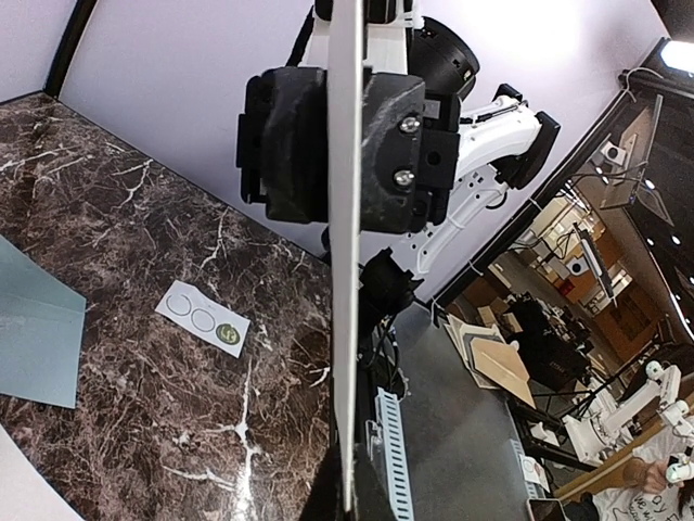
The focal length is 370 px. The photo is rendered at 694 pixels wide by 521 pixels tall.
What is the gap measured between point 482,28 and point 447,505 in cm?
78.5

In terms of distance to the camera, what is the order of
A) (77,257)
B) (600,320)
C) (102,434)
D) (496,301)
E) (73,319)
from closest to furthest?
1. (102,434)
2. (73,319)
3. (77,257)
4. (496,301)
5. (600,320)

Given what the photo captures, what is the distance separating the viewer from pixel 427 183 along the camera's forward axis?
0.571 feet

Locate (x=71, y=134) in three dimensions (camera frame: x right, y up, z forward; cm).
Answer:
(-46.1, 22.1, 50.3)

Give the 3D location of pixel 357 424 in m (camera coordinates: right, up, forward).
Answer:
(0.026, -0.214, 0.458)

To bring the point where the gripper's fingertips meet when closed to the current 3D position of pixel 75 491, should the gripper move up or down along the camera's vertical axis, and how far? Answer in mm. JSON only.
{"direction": "down", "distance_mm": 126}

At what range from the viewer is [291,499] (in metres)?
0.32

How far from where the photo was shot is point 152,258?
1.477 feet

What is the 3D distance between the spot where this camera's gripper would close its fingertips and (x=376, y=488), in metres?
0.03

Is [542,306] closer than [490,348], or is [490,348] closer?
[490,348]

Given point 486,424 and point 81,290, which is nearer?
point 81,290

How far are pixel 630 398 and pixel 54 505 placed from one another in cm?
113.3

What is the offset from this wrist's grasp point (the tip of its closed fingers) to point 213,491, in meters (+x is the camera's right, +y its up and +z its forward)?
(-0.116, -0.155, 0.191)

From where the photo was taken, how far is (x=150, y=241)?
0.47 metres

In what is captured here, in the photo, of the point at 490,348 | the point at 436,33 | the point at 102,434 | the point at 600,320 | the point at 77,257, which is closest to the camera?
the point at 436,33

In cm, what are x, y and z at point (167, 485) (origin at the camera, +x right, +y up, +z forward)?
(-14.8, -19.4, 26.1)

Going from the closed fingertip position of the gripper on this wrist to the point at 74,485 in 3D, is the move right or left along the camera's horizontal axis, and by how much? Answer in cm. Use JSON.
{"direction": "left", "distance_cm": 21.1}

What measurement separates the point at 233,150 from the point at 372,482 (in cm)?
69.9

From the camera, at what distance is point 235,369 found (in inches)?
16.23

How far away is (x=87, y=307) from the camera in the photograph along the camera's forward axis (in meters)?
0.33

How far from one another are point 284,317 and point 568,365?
12.346ft

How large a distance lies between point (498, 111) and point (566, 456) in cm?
83.3

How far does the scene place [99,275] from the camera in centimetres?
37.2

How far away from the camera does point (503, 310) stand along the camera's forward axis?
3.49 metres

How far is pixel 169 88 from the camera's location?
24.20 inches

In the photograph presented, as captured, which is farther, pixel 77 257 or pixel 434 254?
pixel 434 254

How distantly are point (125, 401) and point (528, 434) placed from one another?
0.82m
